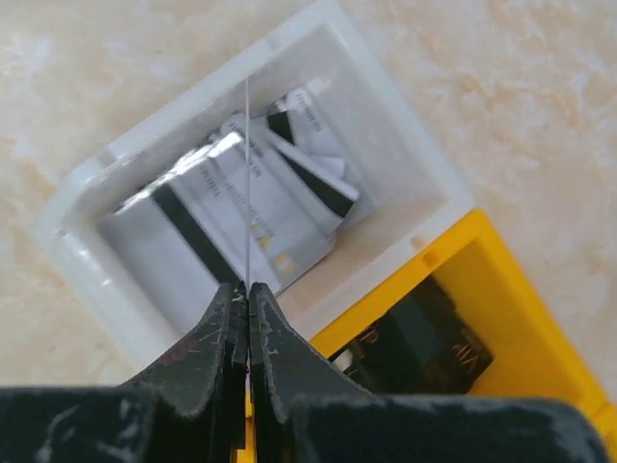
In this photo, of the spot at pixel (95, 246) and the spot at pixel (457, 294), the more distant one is the spot at pixel (457, 294).
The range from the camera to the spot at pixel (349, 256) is 25.8 cm.
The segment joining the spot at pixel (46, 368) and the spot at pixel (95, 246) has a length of 8.6 cm.
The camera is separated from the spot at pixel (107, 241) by 26.1 cm.
